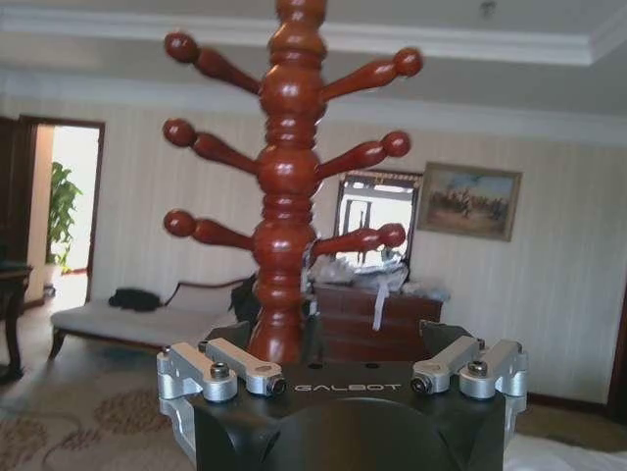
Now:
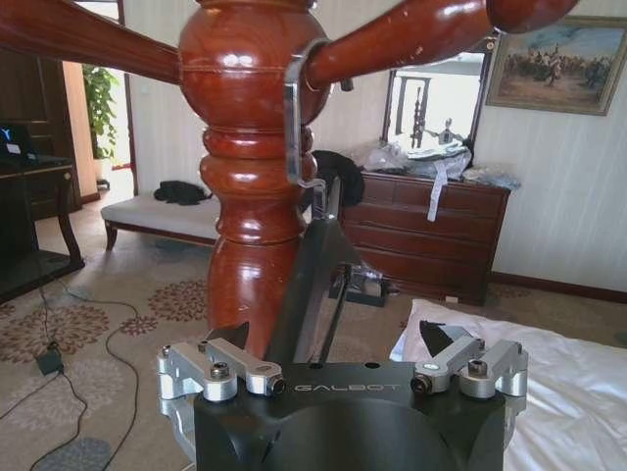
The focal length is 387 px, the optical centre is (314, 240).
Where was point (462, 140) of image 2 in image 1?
[400, 258]
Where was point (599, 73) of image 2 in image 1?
[500, 209]
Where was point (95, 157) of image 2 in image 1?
[46, 263]
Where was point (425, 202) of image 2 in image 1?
[370, 312]
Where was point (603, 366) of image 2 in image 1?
[523, 453]
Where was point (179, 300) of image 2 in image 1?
[128, 411]
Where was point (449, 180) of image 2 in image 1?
[390, 292]
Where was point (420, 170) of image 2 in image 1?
[365, 283]
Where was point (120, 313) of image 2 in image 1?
[60, 427]
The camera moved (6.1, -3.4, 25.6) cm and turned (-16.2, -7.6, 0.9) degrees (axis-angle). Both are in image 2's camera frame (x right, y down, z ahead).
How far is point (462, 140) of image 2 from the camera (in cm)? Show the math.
Match in image 1: (400, 258)
Lens distortion: small
Without the rotation = (400, 258) rotated by (16.2, 7.6, -0.9) degrees = (459, 143)
Shift in x = 459 - 462 = -3 px, too small to triangulate
Depth by eye ≈ 299.0 cm
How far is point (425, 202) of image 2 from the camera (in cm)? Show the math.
Match in image 1: (370, 312)
Lens distortion: small
Without the rotation = (370, 312) rotated by (16.2, 7.6, -0.9) degrees = (423, 201)
Shift in x = 423 - 425 = -2 px, too small to triangulate
Depth by eye ≈ 277.1 cm
